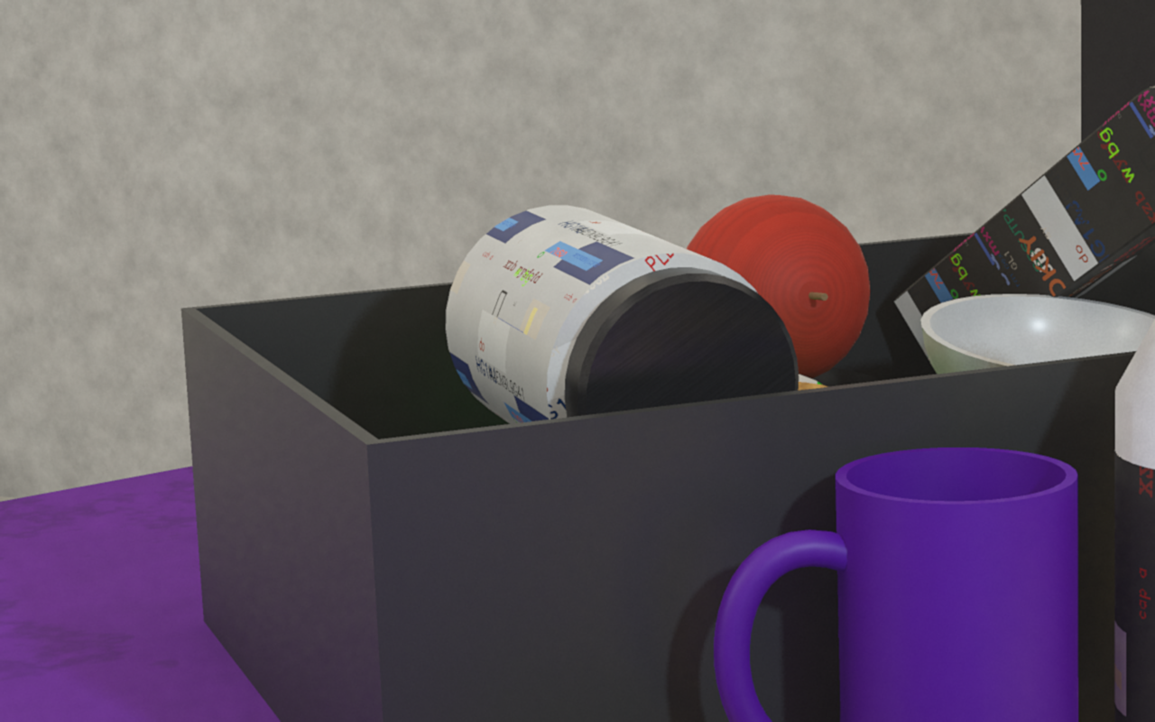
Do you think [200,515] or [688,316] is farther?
[200,515]

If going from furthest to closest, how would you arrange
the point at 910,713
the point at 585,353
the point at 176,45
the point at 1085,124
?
1. the point at 176,45
2. the point at 1085,124
3. the point at 585,353
4. the point at 910,713

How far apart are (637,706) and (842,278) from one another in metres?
0.221

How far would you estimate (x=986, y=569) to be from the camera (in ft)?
2.069

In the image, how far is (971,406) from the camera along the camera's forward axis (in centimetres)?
70.4

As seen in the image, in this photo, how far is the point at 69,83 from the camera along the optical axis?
161.64 inches

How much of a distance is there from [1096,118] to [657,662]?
0.913 metres

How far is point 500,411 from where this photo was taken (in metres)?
0.773

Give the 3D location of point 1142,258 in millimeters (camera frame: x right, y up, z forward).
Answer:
(226, 41, 955)

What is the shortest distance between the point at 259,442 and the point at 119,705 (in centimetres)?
11.1

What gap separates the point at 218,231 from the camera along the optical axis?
4.018m

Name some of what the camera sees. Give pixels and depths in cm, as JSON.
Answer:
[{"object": "jar", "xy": [605, 321], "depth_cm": 68.6}]

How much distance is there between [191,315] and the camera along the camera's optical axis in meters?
0.864

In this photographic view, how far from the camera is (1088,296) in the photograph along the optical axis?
0.996m

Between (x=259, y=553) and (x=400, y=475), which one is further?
(x=259, y=553)

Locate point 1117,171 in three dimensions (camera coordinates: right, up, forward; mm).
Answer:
(182, 64, 808)

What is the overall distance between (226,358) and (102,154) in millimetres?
3384

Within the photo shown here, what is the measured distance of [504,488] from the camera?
657 millimetres
